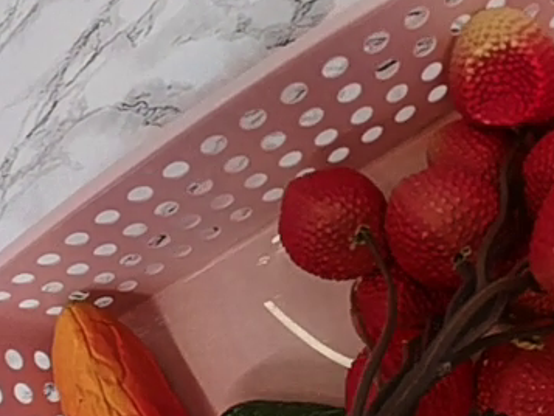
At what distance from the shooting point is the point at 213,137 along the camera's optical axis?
16.3cm

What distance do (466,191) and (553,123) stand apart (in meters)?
0.046

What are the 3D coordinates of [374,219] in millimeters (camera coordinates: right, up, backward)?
(31, -4, -167)

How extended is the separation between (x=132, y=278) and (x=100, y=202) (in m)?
0.058

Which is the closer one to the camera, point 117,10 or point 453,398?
point 453,398

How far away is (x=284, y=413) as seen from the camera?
17.6 centimetres

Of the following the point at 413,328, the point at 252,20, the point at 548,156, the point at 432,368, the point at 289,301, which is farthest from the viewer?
the point at 252,20

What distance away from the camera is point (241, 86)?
5.99 inches

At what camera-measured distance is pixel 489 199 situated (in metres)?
0.144

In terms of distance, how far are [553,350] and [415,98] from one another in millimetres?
101

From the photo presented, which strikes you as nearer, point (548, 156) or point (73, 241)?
point (548, 156)

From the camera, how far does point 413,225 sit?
0.147 m

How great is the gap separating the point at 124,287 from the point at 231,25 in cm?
14.4

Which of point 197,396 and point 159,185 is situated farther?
point 197,396

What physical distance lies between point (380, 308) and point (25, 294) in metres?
0.133

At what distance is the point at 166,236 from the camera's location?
201mm

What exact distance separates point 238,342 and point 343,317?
4.6 centimetres

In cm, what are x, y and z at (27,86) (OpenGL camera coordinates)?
(-16.7, 7.9, -32.5)

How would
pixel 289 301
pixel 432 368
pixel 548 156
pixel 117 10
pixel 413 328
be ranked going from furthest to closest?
pixel 117 10, pixel 289 301, pixel 413 328, pixel 548 156, pixel 432 368

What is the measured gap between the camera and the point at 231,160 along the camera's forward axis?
6.97 inches

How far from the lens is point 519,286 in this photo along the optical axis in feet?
0.391

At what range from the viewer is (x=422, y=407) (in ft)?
0.460

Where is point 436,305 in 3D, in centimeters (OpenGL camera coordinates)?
(5.0, -3.1, -16.3)
